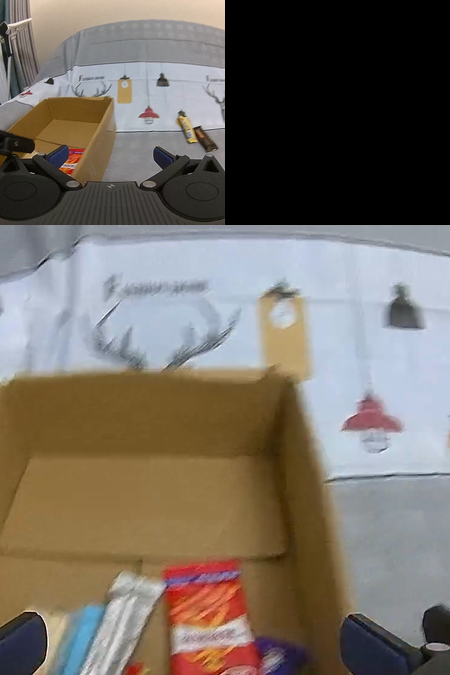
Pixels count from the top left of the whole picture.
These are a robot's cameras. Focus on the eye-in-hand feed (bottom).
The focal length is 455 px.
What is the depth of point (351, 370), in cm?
51.1
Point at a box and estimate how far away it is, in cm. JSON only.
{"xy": [306, 442], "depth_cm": 34.3}
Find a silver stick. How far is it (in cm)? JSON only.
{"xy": [112, 649], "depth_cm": 30.3}
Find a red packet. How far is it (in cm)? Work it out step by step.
Position in the image: (209, 631)
Edge pixels: (169, 644), (252, 635)
Apparent size = √((252 − 169)² + (644 − 635)²) = 83 px
Physical size ≈ 5.7 cm
Depth = focal length × physical size ÷ apparent size = 455 × 5.7 ÷ 83 = 31.2 cm
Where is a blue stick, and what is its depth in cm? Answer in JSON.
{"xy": [75, 662], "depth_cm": 29.6}
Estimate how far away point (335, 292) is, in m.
0.504
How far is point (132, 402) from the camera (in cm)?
42.1
